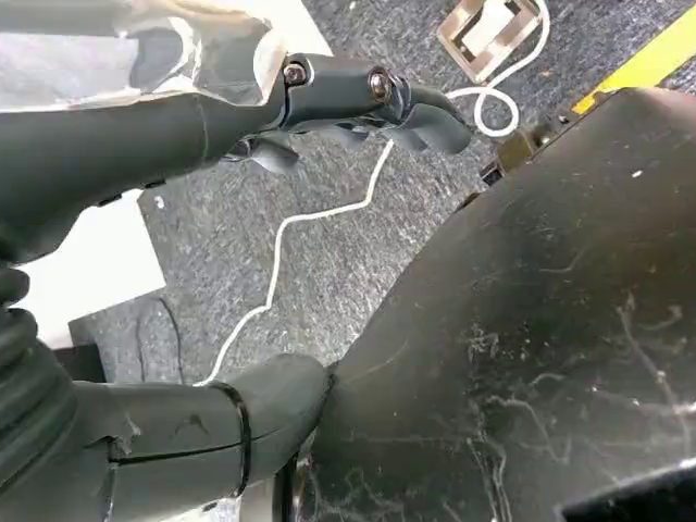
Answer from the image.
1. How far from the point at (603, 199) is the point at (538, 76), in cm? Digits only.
53.8
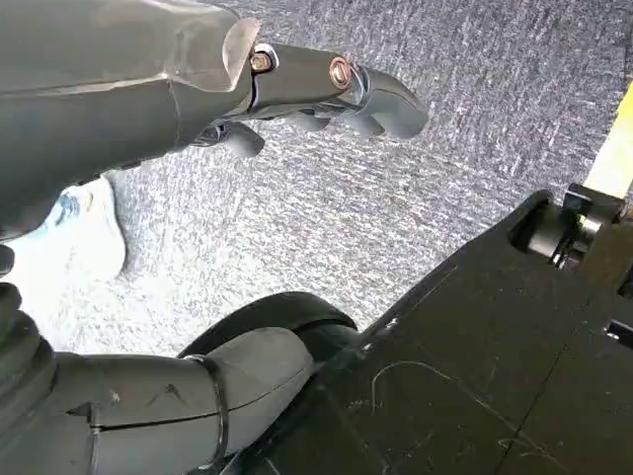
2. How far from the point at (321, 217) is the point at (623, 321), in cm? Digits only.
57.3
